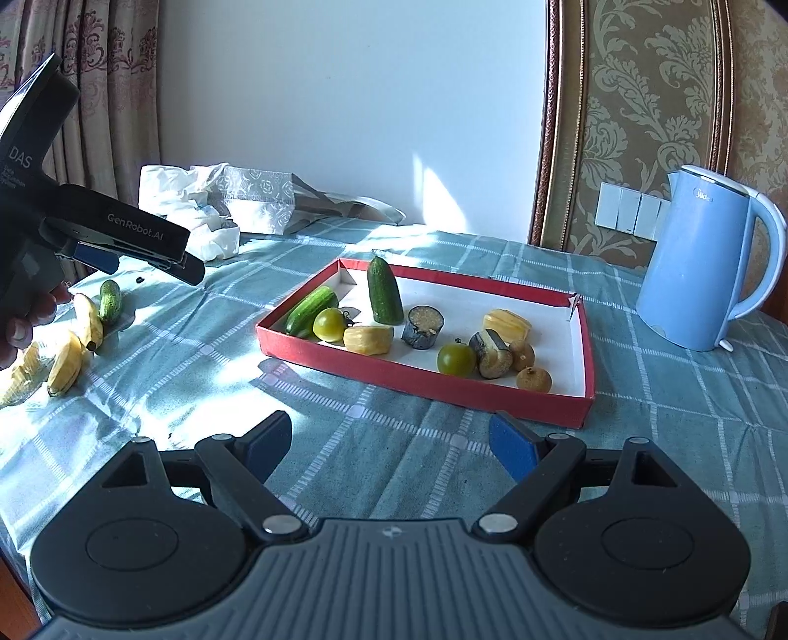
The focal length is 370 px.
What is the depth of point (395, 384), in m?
0.31
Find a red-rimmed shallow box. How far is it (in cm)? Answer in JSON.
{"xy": [559, 338], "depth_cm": 38.5}
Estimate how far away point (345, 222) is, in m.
0.74
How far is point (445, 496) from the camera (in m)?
0.23
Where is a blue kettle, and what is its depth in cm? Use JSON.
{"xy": [690, 292], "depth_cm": 35.9}
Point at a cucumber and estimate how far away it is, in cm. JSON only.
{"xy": [384, 292], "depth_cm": 38.0}
